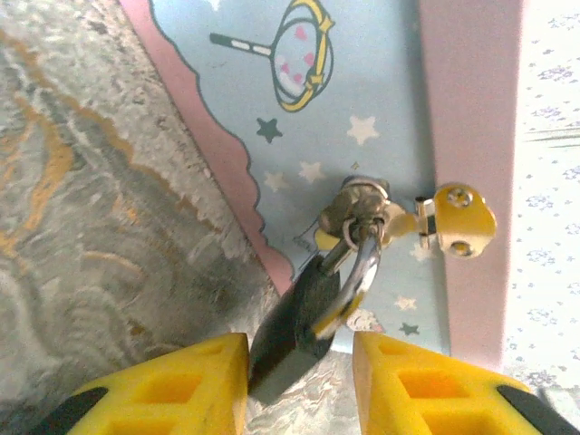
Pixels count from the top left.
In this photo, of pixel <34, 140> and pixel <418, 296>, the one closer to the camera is pixel <34, 140>.
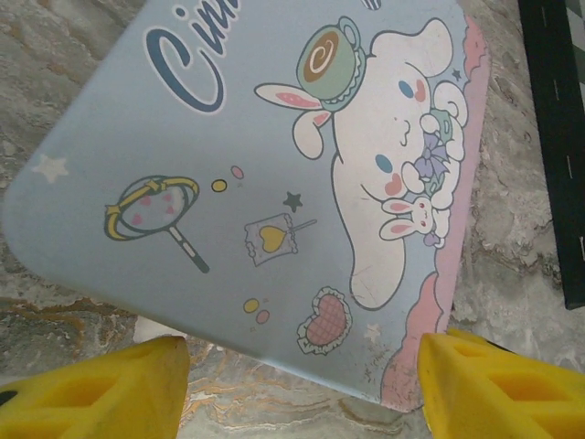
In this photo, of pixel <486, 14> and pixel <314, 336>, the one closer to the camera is pixel <314, 336>.
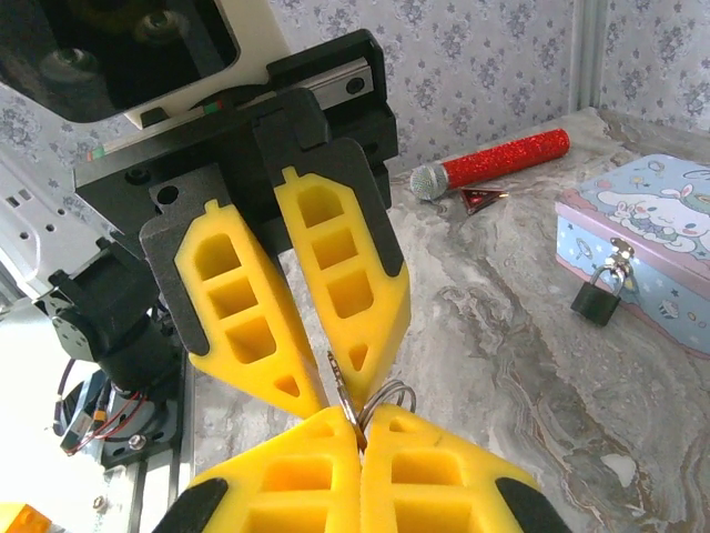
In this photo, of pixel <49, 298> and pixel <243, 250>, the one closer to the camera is pixel <243, 250>.
